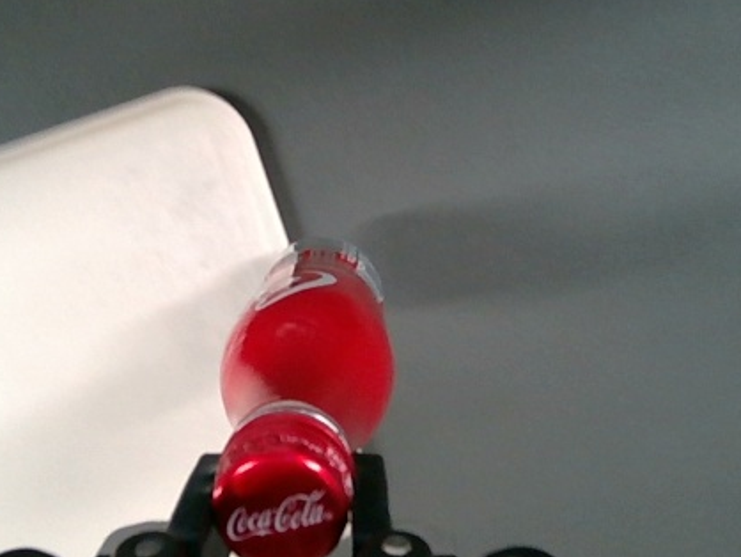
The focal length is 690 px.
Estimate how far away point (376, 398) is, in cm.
18.8
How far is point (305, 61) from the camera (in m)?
0.340
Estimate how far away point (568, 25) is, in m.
0.332
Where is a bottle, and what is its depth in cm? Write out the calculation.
Position in the image: (309, 360)
Opposite edges: (225, 400), (386, 411)
Size in the image = sqrt((386 - 225)^2 + (411 - 400)^2) = 161 px
True size: about 4.5 cm
Depth = focal length * true size / size in the image = 690 * 4.5 / 161 = 19.3 cm
